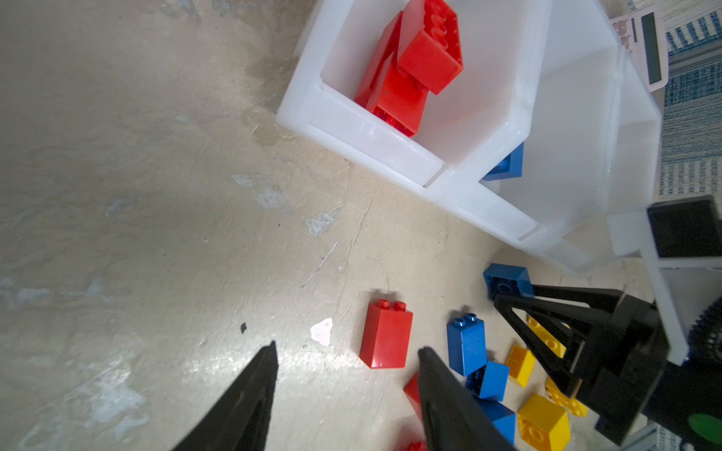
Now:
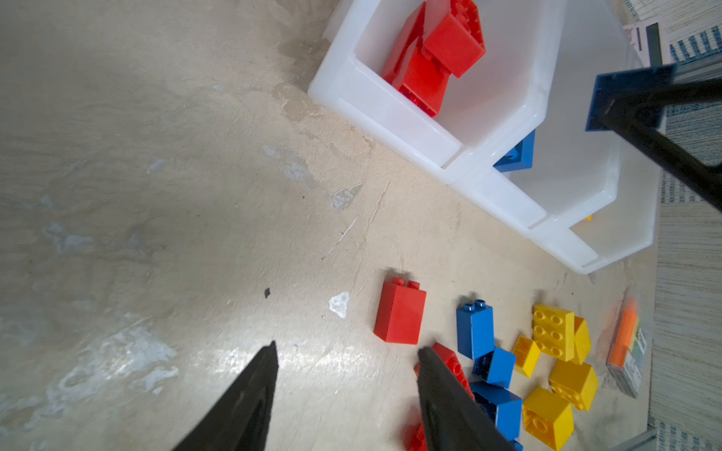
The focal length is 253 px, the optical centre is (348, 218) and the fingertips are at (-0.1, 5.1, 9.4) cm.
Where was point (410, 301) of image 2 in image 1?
[396, 323]
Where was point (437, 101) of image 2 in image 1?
[416, 119]
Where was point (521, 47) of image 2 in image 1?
[503, 59]
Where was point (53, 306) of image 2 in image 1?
[8, 364]
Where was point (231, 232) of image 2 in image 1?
[201, 268]
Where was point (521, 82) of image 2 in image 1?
[503, 97]
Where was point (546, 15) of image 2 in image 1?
[528, 24]
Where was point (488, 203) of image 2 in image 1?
[474, 218]
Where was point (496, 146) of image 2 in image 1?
[480, 163]
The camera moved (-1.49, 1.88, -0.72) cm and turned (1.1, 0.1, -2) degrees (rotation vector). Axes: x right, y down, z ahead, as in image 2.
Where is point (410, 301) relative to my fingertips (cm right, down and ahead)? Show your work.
Match in image 1: (396, 323)
Lens distortion: small
Corrected for the turn = (396, 323) rotated by (-1.1, -0.1, 2) degrees = (392, 330)
Shift in y = 330 - 301 = 29 px
Pixels from centre = 330 - 218 = 112 px
Depth = (focal length * move down - pixels from centre * move ahead) / shift = (253 * 1.88 - 112 * (-0.72)) / 29 = (475.64 - (-80.64)) / 29 = 556.28 / 29 = 19.2 cm
Right of the camera ~ 4.8 cm
Down from the camera ~ 5.9 cm
Offset = (right, down, depth) - fingertips = (4.8, 5.9, 19.2) - (-0.1, 5.1, 9.4) = (4.9, 0.8, 9.8) cm
Between the fingers? no
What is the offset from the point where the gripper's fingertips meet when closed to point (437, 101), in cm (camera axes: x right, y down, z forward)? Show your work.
Match in image 1: (416, 119)
Lens distortion: small
Corrected for the turn = (416, 119) rotated by (-1.1, -0.1, 2) degrees = (418, 127)
Shift in y = 127 - 101 = 26 px
Pixels from centre = 127 - 218 = -91 px
Depth = (focal length * move down - pixels from centre * move ahead) / shift = (253 * 1.88 - (-91) * (-0.72)) / 26 = (475.64 - 65.52) / 26 = 410.12 / 26 = 15.8 cm
Right of the camera ~ 5.6 cm
Down from the camera ~ -6.8 cm
Offset = (right, down, depth) - fingertips = (5.6, -6.8, 15.8) - (-0.1, 5.1, 9.4) = (5.7, -11.9, 6.4) cm
Between the fingers? no
